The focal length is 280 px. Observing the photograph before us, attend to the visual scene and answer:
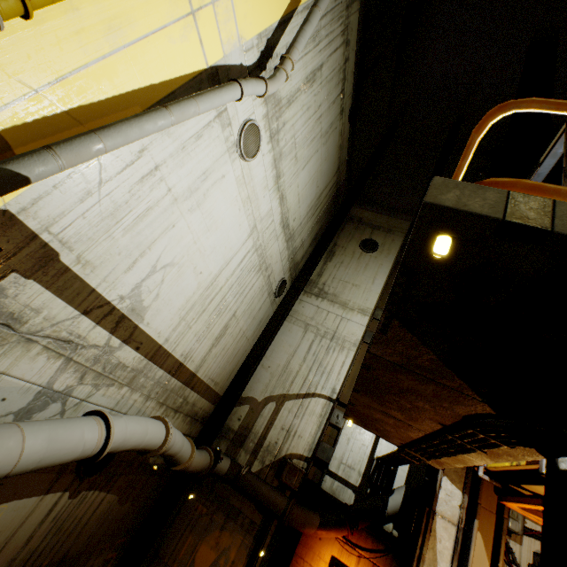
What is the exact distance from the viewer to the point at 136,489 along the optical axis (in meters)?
6.94

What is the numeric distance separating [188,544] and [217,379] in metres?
4.22

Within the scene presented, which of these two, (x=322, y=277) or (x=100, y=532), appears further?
(x=322, y=277)

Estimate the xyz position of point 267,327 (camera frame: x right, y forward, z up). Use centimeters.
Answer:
(-63, 1083, -167)

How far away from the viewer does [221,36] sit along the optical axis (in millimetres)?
4562

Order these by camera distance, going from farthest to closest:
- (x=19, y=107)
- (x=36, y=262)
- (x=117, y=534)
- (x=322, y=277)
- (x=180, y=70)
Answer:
(x=322, y=277), (x=117, y=534), (x=180, y=70), (x=36, y=262), (x=19, y=107)

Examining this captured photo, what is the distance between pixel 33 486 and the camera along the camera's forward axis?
439cm

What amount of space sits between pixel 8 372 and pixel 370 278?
10.9m

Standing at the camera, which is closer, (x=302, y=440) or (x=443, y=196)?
(x=443, y=196)

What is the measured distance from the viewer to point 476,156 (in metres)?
15.5

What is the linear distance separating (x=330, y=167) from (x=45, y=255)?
32.5ft

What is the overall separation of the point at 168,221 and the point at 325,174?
7569 mm

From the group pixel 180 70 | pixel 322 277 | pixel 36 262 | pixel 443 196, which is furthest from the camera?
pixel 322 277

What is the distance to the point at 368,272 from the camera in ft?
39.2

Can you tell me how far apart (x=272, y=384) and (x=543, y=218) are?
9.41 meters

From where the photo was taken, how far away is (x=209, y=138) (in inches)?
200

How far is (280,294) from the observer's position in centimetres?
1087

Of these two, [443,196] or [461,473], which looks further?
[461,473]

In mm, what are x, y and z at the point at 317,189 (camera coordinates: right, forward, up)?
(1276, 10609, 3531)

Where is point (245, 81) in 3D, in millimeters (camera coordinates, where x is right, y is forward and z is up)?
(-613, 4613, 3280)

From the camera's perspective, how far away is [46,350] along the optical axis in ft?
12.6

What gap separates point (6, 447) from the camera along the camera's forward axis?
266 cm

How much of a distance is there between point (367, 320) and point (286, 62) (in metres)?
8.34
